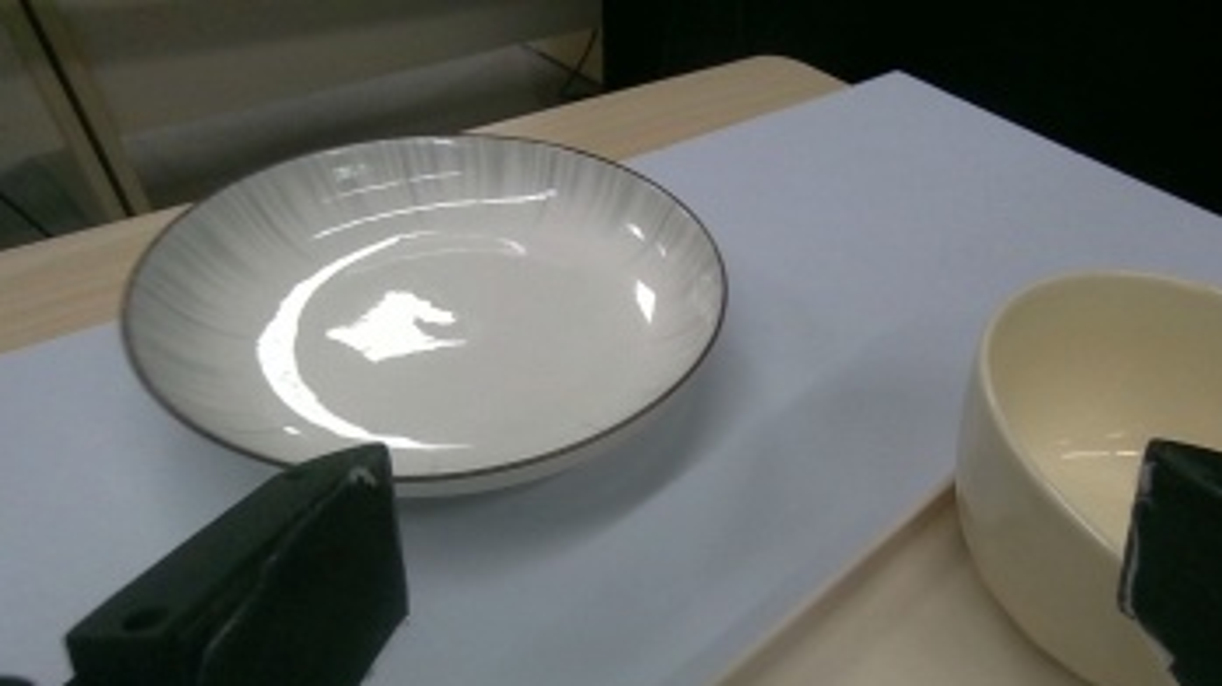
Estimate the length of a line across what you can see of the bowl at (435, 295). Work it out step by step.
Actual size ≈ 17.1 cm
Edges: (124, 315), (723, 315)
Size in pixels = 723 − 124 = 599 px
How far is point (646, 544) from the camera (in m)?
0.213
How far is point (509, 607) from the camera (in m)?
0.196
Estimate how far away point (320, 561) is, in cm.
7.2
